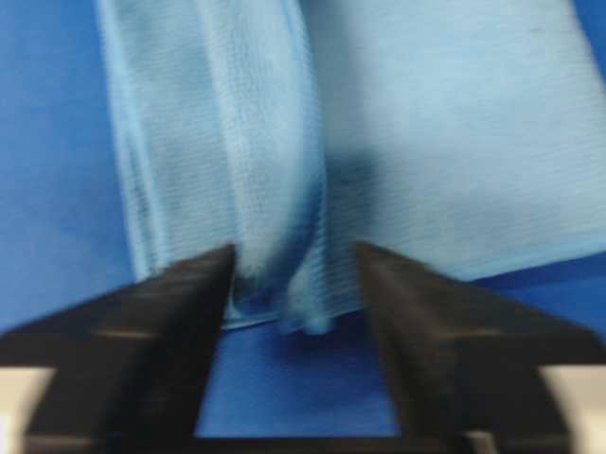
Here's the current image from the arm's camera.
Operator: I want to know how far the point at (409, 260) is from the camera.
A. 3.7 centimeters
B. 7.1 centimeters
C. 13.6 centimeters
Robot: C
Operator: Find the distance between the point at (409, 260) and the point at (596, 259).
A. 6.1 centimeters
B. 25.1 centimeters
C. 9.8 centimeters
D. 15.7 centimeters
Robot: C
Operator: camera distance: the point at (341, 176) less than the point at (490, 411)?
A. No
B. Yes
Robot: A
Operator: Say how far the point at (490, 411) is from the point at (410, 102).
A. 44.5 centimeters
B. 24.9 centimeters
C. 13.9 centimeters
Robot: C
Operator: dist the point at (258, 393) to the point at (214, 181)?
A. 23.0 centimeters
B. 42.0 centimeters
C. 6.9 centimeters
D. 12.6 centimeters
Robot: C
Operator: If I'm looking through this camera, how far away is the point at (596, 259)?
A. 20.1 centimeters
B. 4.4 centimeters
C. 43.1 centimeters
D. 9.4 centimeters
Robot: A
